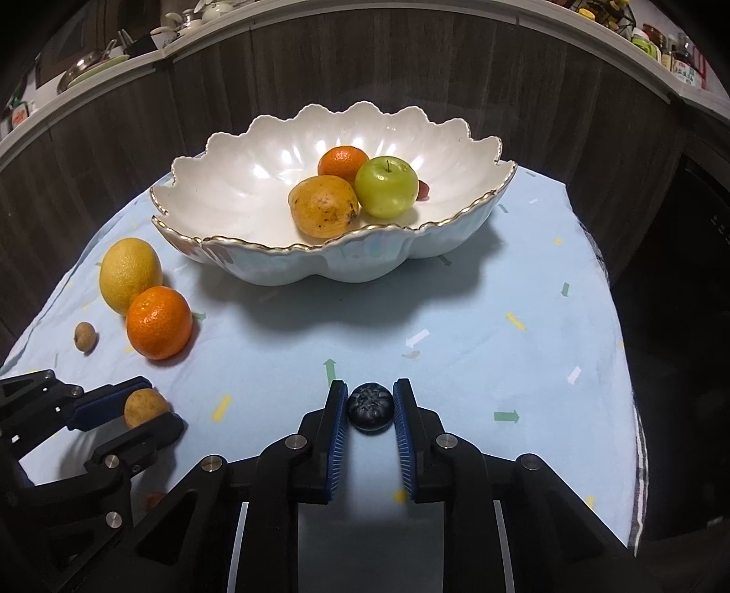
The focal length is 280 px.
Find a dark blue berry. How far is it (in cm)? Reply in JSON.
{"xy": [370, 407], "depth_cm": 11.3}
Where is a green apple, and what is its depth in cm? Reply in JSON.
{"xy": [387, 186], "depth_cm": 17.8}
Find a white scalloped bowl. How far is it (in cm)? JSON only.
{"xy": [256, 256], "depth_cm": 11.0}
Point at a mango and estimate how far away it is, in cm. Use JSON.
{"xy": [323, 206], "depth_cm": 16.9}
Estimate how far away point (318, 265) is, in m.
0.123
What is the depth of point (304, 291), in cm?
17.3
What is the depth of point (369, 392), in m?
0.117
